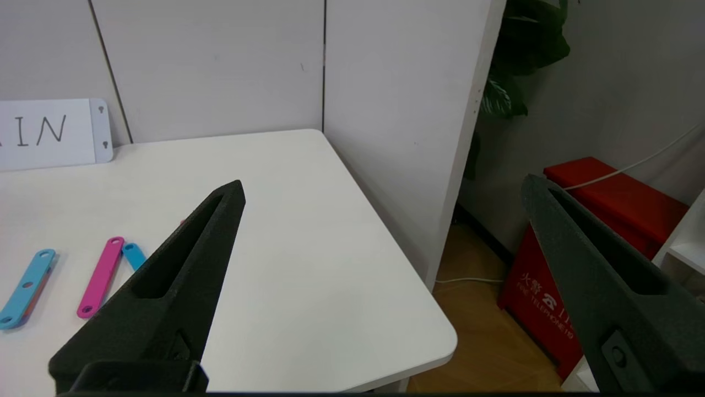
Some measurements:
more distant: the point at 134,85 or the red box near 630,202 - The red box near 630,202.
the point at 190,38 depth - 651 mm.
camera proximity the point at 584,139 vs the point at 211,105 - The point at 211,105.
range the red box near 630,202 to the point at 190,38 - 1073 mm.
